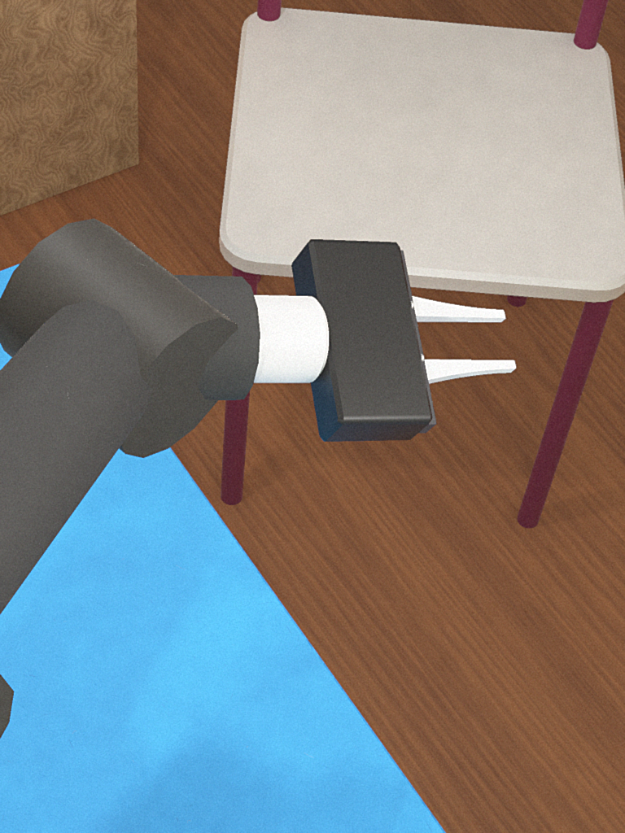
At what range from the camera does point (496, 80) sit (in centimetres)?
182.7

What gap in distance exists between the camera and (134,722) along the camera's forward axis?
106.6 cm

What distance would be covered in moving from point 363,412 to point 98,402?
0.18 m

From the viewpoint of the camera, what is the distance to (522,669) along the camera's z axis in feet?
6.15

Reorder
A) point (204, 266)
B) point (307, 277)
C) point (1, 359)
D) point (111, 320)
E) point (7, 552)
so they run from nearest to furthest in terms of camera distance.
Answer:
point (7, 552), point (111, 320), point (307, 277), point (1, 359), point (204, 266)

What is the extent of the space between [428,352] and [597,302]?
0.53 m

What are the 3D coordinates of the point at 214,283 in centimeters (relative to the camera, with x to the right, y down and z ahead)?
(-5.4, -7.3, 86.6)

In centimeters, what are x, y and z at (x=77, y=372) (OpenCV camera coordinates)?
(-11.4, -2.2, 76.3)

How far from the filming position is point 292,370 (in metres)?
0.89

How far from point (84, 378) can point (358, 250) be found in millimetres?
226

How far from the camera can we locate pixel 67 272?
0.83 metres

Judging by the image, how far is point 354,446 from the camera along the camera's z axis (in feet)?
6.76

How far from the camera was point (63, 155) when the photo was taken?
2.25 metres

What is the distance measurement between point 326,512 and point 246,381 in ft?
3.73

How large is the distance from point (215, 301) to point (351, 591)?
3.636ft

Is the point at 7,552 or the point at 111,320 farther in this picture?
the point at 111,320

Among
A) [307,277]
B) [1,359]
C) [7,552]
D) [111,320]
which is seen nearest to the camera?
[7,552]

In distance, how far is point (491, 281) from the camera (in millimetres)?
1636

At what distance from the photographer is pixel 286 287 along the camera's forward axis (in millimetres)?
2225

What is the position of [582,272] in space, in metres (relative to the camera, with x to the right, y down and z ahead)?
(0.283, -0.151, 1.647)

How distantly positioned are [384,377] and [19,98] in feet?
4.48

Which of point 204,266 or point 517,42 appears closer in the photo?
point 517,42
